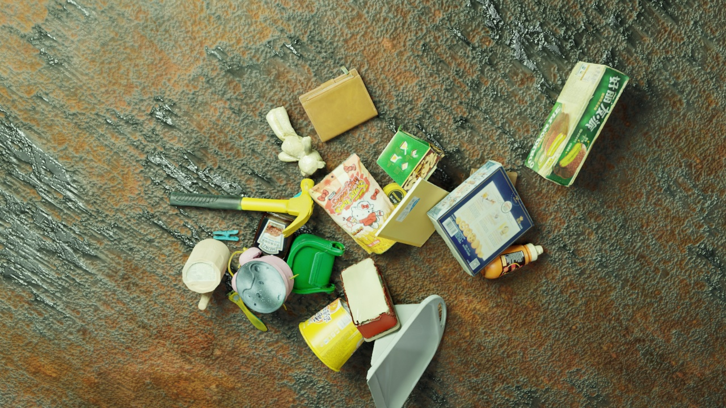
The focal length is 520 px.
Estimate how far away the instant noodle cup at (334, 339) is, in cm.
117.0
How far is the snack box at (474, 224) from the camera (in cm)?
110.6
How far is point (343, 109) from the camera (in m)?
1.03
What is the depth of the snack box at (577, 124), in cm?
105.9
